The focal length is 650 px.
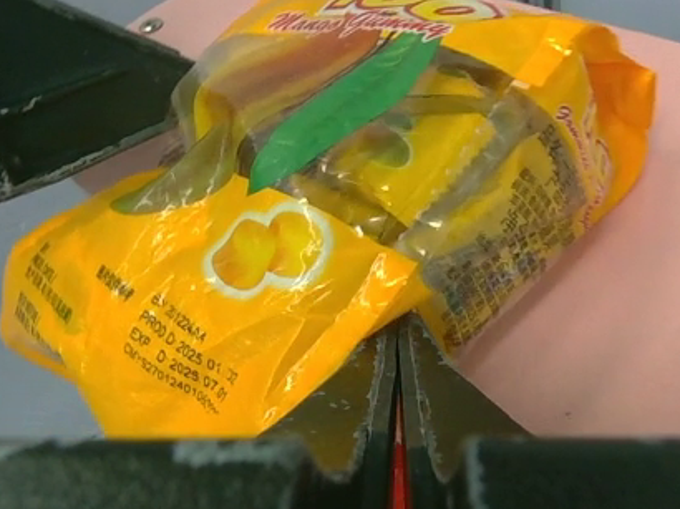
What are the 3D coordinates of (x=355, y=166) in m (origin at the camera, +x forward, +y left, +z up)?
(0.138, -0.004, 0.019)

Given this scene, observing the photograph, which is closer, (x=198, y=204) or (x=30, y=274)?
(x=198, y=204)

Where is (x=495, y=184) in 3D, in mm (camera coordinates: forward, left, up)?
(137, -33, 15)

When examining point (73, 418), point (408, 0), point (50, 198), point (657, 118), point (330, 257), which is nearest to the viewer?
point (330, 257)

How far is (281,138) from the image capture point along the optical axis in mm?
145

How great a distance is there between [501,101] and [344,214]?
0.141ft

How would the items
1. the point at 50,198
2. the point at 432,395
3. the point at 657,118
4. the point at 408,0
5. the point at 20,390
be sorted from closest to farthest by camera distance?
1. the point at 432,395
2. the point at 408,0
3. the point at 657,118
4. the point at 50,198
5. the point at 20,390

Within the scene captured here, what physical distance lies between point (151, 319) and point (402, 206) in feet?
0.19

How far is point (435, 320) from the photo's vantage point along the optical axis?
5.10 inches

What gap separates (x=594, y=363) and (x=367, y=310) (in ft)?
0.26

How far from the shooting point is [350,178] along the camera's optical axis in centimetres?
13.6

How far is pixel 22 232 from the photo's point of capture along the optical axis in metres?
0.52

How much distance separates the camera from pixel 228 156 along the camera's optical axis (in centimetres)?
15.4

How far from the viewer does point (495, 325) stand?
0.18m

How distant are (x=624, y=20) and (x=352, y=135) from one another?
1.612 feet

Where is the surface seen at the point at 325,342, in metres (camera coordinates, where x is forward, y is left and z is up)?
(0.121, 0.002, -0.016)

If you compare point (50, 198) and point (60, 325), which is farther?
point (50, 198)

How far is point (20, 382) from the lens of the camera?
1.978 ft

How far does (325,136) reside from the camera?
0.14 meters

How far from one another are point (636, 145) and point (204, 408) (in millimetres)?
139

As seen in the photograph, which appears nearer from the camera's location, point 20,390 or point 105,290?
point 105,290

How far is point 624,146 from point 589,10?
0.45 meters

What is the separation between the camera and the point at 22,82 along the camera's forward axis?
0.20 meters
